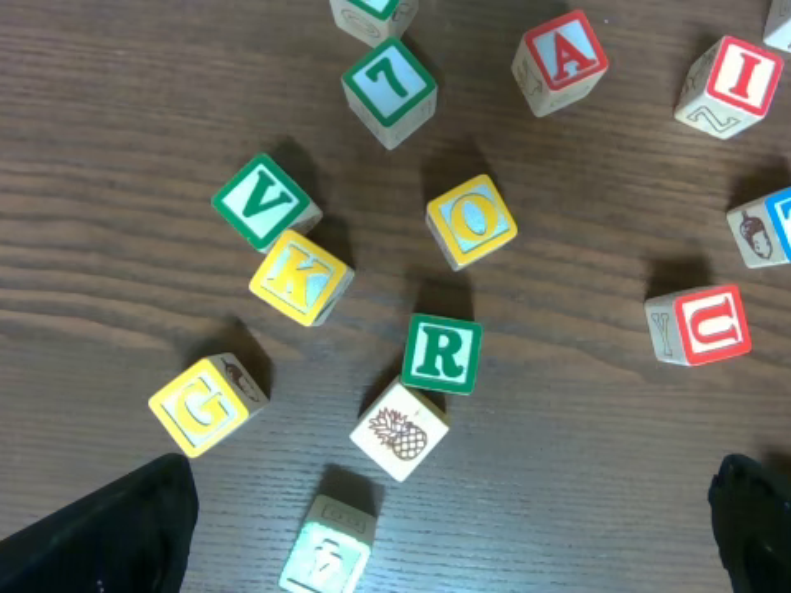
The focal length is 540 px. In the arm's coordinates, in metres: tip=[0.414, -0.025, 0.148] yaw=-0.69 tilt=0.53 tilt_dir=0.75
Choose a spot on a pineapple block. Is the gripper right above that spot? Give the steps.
Pineapple block: pixel (402, 425)
Where the gripper would land: (422, 400)
Offset right in the picture ≈ -0.008 m
Offset up in the picture ≈ -0.011 m
Picture right, in the arm's axes = (cos(yaw), sin(yaw)) = (cos(-0.69), sin(-0.69)) = (0.771, -0.637)
Picture up, in the arm's axes = (-sin(yaw), cos(yaw)) = (0.637, 0.771)
Move = offset right · picture right + offset up · picture up = -0.008 · (0.771, -0.637) + (-0.011) · (0.637, 0.771) = (-0.013, -0.003) m
New position = tip + move = (0.414, -0.025) + (-0.013, -0.003) = (0.401, -0.028) m
Distance to move = √((-0.013)² + (-0.003)²) = 0.013 m
Lined up (within 0.02 m)? 0.013 < 0.02, so yes
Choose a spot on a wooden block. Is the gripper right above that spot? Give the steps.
Wooden block: pixel (211, 397)
Where the gripper would land: (422, 400)
Offset right in the picture ≈ -0.085 m
Offset up in the picture ≈ 0.000 m
Picture right, in the arm's axes = (cos(yaw), sin(yaw)) = (cos(-0.69), sin(-0.69)) = (0.771, -0.637)
Picture up, in the arm's axes = (-sin(yaw), cos(yaw)) = (0.637, 0.771)
Move = offset right · picture right + offset up · picture up = -0.085 · (0.771, -0.637) + 0.000 · (0.637, 0.771) = (-0.066, 0.054) m
New position = tip + move = (0.414, -0.025) + (-0.066, 0.054) = (0.348, 0.029) m
Distance to move = √((-0.066)² + 0.054²) = 0.085 m
Lined up (within 0.02 m)? 0.085 ≥ 0.02, so no
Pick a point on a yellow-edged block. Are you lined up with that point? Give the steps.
Yellow-edged block: pixel (472, 224)
Where the gripper would land: (422, 400)
Offset right in the picture ≈ 0.019 m
Offset up in the picture ≈ 0.073 m
Picture right, in the arm's axes = (cos(yaw), sin(yaw)) = (cos(-0.69), sin(-0.69)) = (0.771, -0.637)
Picture up, in the arm's axes = (-sin(yaw), cos(yaw)) = (0.637, 0.771)
Move = offset right · picture right + offset up · picture up = 0.019 · (0.771, -0.637) + 0.073 · (0.637, 0.771) = (0.061, 0.044) m
New position = tip + move = (0.414, -0.025) + (0.061, 0.044) = (0.475, 0.019) m
Distance to move = √(0.061² + 0.044²) = 0.075 m
Lined up (within 0.02 m)? 0.075 ≥ 0.02, so no
